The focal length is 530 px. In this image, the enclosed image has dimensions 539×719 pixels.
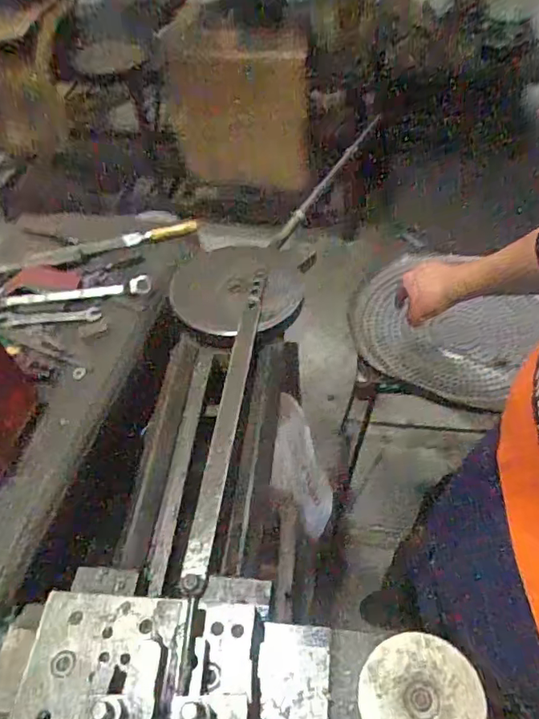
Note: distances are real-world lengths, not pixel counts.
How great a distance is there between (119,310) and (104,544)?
0.354 metres

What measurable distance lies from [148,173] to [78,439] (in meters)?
0.487

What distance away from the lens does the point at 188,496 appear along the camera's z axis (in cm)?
62.2

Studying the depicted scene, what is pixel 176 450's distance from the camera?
661 mm

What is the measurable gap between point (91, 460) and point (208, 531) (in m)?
0.205

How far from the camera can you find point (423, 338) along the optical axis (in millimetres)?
896

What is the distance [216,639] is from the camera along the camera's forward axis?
0.412 meters

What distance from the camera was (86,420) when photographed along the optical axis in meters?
0.673

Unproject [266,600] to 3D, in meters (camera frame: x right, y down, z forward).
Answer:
(-0.003, 0.227, 0.482)

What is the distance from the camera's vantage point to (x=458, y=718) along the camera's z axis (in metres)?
0.386

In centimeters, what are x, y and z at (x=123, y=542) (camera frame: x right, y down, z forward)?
(-16.3, 20.5, 58.5)

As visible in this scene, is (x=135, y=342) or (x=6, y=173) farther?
(x=6, y=173)

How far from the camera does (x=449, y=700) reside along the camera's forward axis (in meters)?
0.393

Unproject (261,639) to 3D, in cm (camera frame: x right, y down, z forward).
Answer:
(-0.7, 24.7, 45.0)

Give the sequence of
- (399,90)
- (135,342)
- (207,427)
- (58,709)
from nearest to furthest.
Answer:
(58,709) < (399,90) < (207,427) < (135,342)

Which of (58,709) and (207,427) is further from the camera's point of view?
(207,427)

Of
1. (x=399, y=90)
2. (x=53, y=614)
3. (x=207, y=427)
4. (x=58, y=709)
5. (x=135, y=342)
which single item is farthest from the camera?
(x=135, y=342)

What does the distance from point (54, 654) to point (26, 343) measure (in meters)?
0.460

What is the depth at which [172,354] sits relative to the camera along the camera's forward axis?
73.1 cm

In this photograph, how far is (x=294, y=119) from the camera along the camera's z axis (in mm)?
636

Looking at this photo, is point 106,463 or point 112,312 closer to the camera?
point 106,463

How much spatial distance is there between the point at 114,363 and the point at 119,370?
0.050 ft

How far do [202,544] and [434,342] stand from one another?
0.558 m
